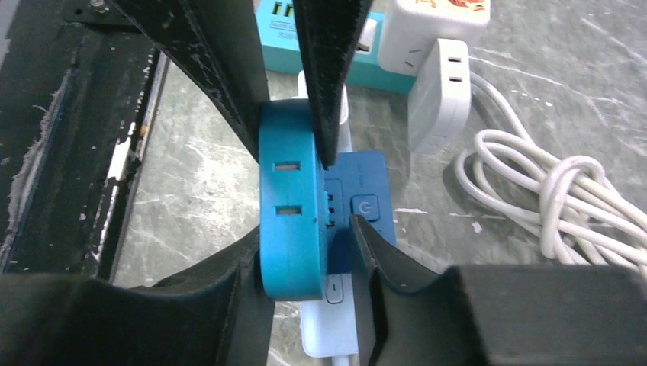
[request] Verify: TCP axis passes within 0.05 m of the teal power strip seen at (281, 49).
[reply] yes
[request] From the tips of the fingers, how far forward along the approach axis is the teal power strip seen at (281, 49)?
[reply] 15.8 cm from the fingertips.
